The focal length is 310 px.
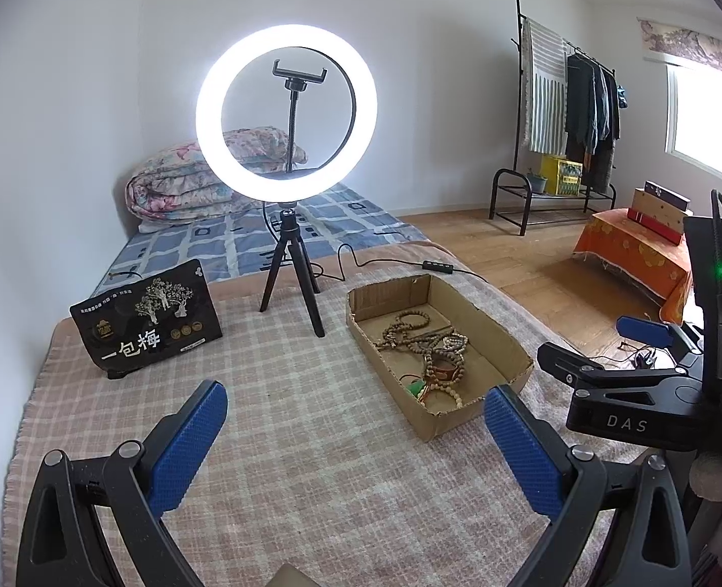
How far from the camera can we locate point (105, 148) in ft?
2.502

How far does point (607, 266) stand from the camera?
1.321m

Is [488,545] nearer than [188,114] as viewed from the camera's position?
Yes

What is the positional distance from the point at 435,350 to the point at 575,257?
5.330 feet

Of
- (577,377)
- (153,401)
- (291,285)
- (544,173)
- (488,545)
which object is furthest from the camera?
(544,173)

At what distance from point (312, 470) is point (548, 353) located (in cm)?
26.6

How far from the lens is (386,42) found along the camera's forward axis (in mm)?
1394

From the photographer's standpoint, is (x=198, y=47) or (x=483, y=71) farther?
(x=483, y=71)

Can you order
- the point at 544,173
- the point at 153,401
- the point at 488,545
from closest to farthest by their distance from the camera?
the point at 488,545 < the point at 153,401 < the point at 544,173

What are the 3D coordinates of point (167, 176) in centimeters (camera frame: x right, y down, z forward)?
(-73.0, -44.6, 95.8)

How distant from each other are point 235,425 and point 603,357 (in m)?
1.147

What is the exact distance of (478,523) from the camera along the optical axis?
9.31 inches

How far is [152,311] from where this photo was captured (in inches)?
15.89

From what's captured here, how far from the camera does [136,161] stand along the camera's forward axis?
112.8 cm

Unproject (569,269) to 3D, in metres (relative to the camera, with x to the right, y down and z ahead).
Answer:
(1.137, -0.133, 1.421)

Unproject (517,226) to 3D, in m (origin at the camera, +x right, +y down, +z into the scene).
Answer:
(1.080, -0.459, 1.925)

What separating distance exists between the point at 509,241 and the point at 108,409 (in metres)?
1.938

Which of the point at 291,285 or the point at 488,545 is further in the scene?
the point at 291,285

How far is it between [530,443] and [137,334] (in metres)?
0.514

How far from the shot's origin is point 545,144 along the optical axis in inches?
65.81

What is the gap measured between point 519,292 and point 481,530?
1.174m

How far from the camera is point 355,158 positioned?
0.443 meters

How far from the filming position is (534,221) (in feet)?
6.604
